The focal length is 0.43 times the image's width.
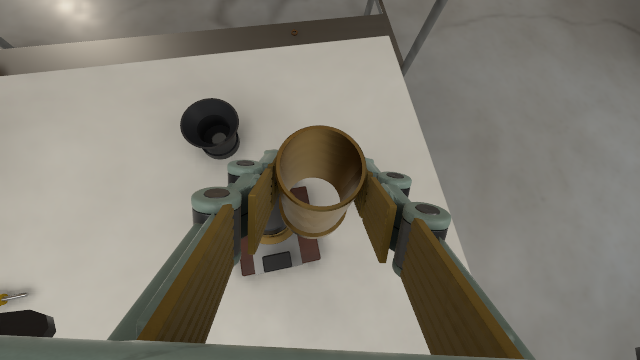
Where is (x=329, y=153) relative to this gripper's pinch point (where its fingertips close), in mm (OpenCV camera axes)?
(9, -23, 16)

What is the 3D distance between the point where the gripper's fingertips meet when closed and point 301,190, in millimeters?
266

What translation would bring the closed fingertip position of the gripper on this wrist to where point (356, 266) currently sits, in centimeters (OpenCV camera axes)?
(6.0, 13.5, 25.3)

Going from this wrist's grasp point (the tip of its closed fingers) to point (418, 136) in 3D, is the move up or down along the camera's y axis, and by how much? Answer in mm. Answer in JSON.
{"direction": "up", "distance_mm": 85}

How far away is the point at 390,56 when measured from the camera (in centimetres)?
58.5

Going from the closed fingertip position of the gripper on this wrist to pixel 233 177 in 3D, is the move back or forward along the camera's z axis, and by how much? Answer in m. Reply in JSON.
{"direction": "back", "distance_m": 0.035}

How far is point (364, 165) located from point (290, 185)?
3.96 inches

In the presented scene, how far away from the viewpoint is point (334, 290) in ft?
1.440

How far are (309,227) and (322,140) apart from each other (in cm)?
7.2

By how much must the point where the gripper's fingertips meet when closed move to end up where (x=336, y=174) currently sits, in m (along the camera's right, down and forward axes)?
(0.015, -0.008, 0.044)

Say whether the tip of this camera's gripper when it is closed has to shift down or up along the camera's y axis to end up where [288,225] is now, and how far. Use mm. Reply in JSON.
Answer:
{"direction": "down", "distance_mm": 38}

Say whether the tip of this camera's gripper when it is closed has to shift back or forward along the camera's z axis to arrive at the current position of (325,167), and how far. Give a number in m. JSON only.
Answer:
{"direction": "forward", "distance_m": 0.045}

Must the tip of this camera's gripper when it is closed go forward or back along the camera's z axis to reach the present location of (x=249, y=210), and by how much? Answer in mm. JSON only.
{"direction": "back", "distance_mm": 68}

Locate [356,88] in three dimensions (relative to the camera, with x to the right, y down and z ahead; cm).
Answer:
(7.1, -17.9, 55.4)

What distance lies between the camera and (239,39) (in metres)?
1.351

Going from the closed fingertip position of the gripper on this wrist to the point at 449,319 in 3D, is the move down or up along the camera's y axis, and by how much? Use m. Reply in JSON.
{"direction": "down", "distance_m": 0.039}

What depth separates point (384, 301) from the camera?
0.441 meters

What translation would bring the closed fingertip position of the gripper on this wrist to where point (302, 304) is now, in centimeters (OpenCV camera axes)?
(-2.5, 18.5, 22.9)

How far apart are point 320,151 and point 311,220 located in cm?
5.4

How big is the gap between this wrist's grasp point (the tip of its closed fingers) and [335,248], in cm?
28.1
